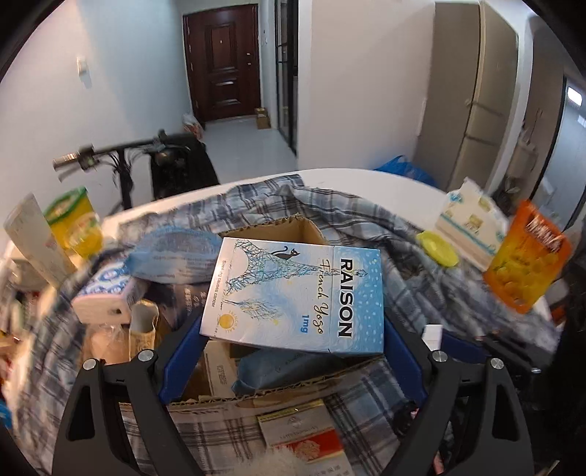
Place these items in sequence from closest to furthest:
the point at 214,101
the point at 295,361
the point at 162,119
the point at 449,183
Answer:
the point at 295,361 < the point at 449,183 < the point at 162,119 < the point at 214,101

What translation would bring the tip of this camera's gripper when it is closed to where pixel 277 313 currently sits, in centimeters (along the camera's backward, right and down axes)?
(3.0, -0.7, -0.4)

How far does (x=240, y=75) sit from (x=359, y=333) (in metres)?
4.088

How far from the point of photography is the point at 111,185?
94.1cm

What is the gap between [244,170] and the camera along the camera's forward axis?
6.738ft

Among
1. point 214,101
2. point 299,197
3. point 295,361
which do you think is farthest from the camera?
point 214,101

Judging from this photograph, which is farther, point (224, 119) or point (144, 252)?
point (224, 119)

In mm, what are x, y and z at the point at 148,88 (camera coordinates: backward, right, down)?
(-1329, -1297, -1433)

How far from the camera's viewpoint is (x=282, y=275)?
0.111m

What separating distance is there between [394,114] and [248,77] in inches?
112.40

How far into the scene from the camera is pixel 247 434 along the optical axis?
5.68 inches

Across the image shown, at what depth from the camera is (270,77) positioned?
2490 mm

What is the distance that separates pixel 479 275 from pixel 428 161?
63.56 inches

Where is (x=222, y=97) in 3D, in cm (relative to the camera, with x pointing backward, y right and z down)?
(-305.8, -119.4, -252.6)

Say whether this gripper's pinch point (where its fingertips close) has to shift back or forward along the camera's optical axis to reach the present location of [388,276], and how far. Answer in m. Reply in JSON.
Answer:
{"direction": "forward", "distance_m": 0.114}

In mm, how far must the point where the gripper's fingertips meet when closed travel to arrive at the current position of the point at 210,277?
62

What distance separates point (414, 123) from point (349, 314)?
1876mm

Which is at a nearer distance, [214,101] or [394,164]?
[394,164]

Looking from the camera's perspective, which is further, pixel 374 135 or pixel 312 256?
pixel 374 135

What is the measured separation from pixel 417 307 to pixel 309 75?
1406 mm

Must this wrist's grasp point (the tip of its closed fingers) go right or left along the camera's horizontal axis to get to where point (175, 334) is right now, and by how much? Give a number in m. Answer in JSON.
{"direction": "left", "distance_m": 0.052}

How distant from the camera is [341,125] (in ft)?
4.429

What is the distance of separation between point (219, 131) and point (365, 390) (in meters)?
3.637

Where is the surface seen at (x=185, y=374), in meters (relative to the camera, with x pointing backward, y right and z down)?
(-0.076, -0.045, 0.053)

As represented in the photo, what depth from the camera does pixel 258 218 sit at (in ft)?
1.053

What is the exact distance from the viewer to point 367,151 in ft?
4.997

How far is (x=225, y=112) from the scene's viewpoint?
3.267m
